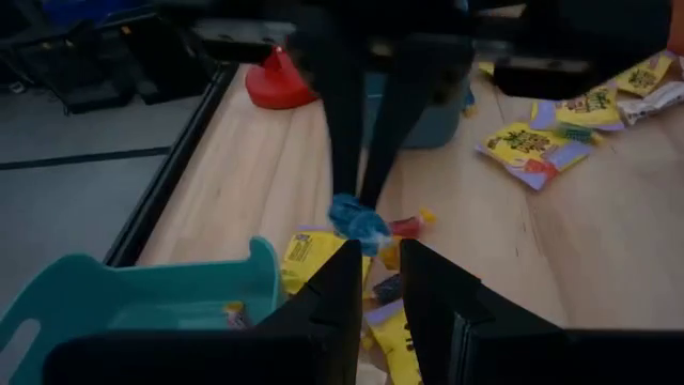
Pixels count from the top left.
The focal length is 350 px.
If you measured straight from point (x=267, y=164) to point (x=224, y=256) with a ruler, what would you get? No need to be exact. approx. 126mm
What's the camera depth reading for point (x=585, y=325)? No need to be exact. approx. 234mm
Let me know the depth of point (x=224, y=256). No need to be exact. approx. 339mm
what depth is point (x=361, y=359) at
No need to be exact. approx. 248mm
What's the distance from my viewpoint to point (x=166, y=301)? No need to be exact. approx. 307mm
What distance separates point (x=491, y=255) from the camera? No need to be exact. approx. 281mm
